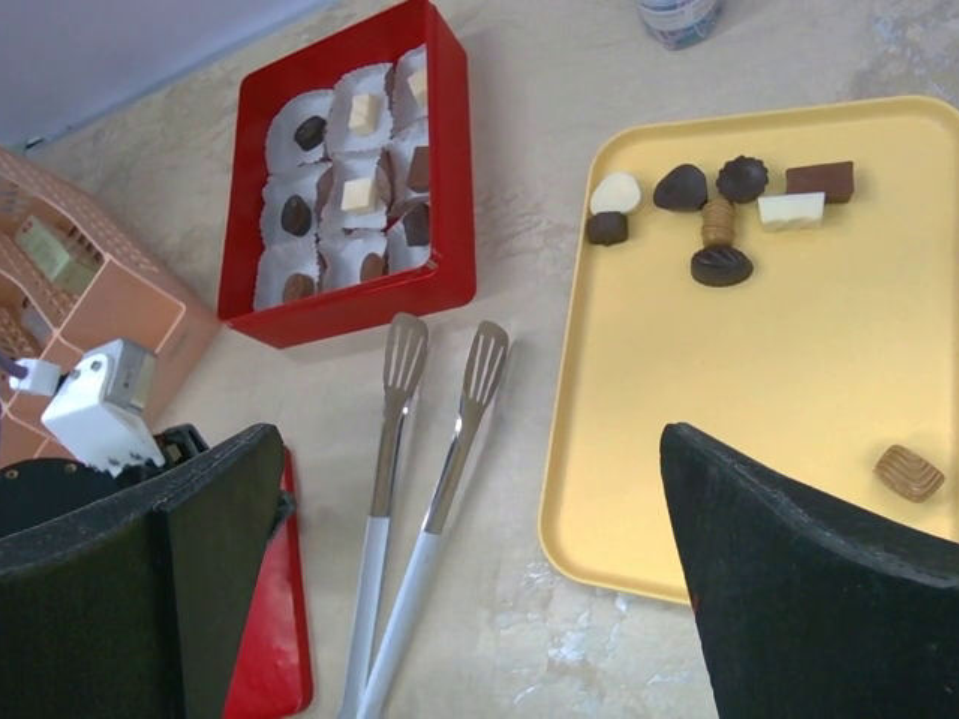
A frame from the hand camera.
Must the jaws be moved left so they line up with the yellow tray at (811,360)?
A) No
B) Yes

A

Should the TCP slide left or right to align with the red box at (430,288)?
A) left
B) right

A

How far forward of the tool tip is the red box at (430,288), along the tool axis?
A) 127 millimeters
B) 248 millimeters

B

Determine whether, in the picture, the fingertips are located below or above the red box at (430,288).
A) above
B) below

B

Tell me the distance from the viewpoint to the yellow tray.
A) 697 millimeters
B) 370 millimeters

B

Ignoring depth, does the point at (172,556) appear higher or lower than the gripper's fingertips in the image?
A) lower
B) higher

A

